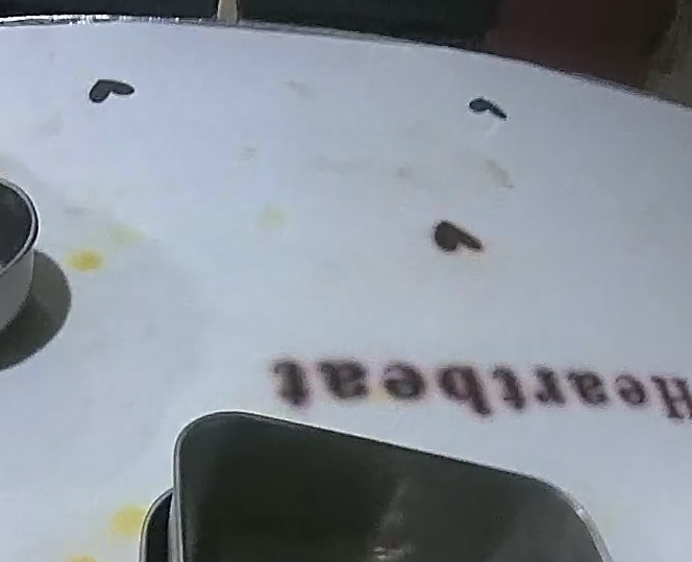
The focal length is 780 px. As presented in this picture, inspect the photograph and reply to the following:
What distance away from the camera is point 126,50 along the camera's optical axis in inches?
19.47

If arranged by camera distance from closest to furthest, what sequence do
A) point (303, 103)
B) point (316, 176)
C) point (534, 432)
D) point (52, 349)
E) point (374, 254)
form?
point (52, 349) → point (534, 432) → point (374, 254) → point (316, 176) → point (303, 103)

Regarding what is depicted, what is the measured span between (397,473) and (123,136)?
28.3 cm

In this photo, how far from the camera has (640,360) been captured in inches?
14.96

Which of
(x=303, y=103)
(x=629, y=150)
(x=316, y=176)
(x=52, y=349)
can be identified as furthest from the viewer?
(x=629, y=150)

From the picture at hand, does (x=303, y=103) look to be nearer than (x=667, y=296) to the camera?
No

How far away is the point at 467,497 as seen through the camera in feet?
0.708

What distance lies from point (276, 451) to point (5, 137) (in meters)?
0.292

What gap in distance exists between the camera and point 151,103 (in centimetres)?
44.8

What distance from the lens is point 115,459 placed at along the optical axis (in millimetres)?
263

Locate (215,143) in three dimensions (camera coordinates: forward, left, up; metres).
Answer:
(0.428, 0.070, 0.078)

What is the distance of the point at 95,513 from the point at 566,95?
1.627 ft

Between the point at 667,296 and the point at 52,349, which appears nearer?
the point at 52,349

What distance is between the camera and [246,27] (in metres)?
0.552

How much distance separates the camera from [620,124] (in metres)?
0.586

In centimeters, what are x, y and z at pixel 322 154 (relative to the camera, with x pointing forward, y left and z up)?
(44.0, 1.2, 7.2)

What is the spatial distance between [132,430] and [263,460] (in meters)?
0.100

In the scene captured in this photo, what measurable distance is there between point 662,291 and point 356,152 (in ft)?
0.631

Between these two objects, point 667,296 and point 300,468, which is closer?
point 300,468

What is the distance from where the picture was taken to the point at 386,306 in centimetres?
35.8

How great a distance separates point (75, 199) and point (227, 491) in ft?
0.740

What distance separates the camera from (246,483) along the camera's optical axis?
0.193 m

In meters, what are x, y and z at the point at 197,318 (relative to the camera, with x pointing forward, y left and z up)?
(0.324, 0.062, -0.015)
